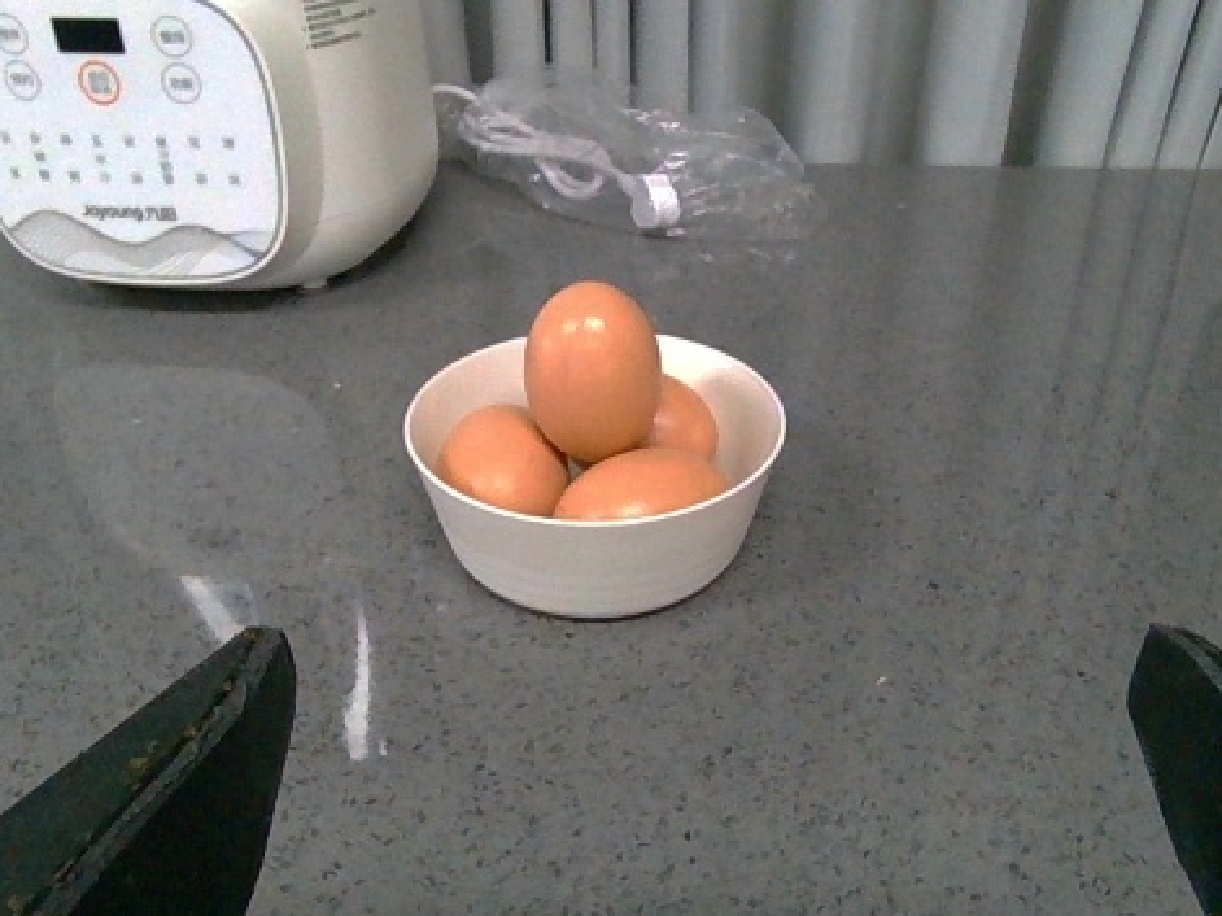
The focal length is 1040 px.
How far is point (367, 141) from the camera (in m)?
0.490
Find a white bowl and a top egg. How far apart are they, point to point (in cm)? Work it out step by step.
White bowl: at (592, 569), depth ≈ 28.8 cm
Top egg: at (592, 346), depth ≈ 30.2 cm
Difference in the image plane ≈ 6.3 cm
Depth difference = 30.2 − 28.8 = 1.4 cm
Straight-line distance = √(difference in the image plane² + depth difference²) = √(6.3² + 1.4²) = 6.5 cm
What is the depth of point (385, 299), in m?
0.516
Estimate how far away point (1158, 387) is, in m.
0.434
